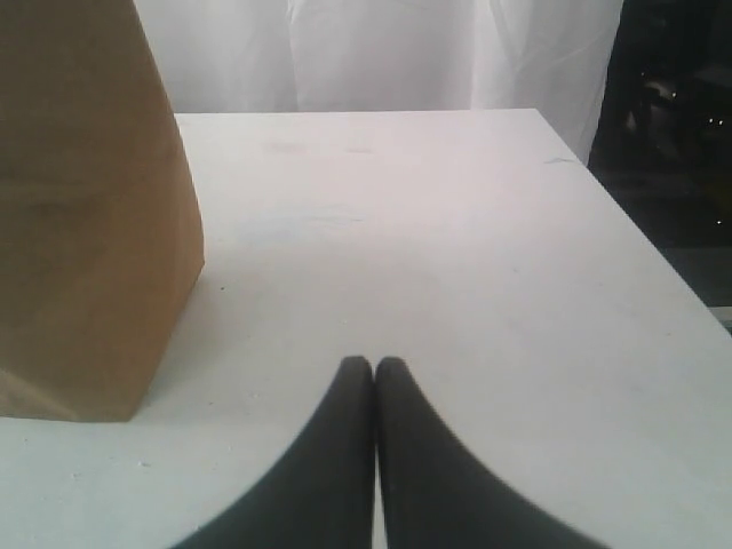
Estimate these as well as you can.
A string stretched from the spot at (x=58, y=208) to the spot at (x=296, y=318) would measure 16.3 centimetres.
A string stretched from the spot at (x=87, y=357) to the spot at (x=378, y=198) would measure 29.5 centimetres.
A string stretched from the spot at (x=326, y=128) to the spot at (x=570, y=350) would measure 39.1 centimetres.
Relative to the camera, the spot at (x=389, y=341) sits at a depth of 36.0 centimetres.
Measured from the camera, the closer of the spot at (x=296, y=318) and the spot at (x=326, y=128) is the spot at (x=296, y=318).
